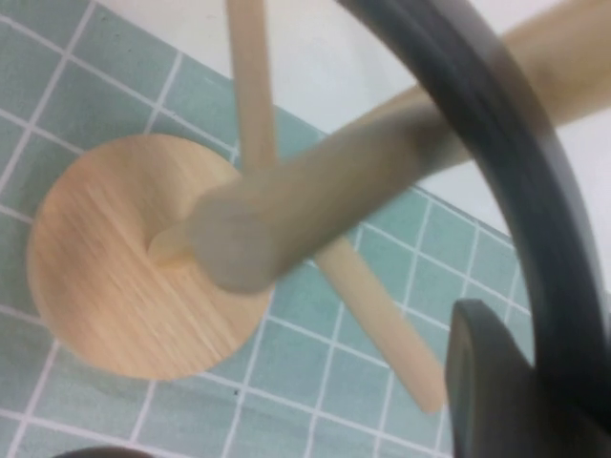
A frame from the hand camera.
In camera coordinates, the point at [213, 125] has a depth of 340 millimeters.
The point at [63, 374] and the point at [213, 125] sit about 159 millimeters from each other.
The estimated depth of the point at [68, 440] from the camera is 265 millimeters.
